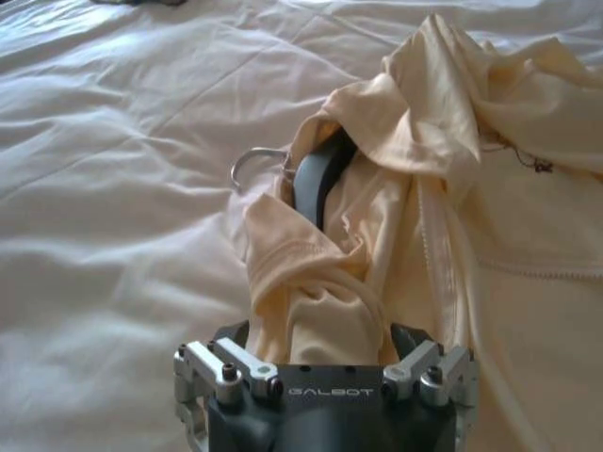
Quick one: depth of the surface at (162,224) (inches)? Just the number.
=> 13.2
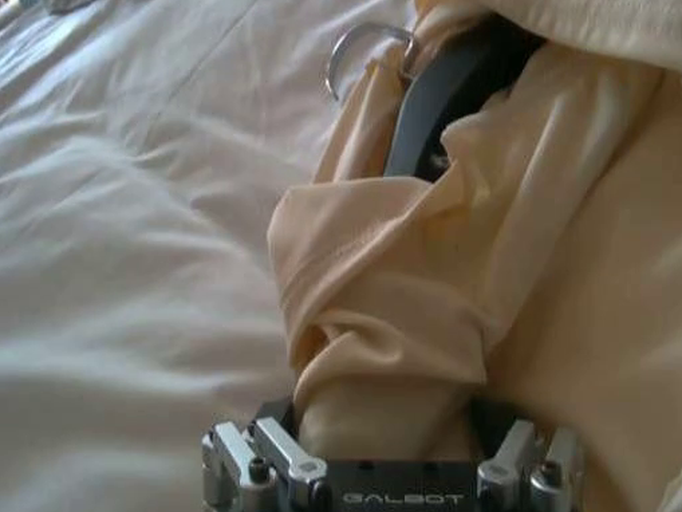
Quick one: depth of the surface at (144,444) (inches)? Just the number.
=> 9.0
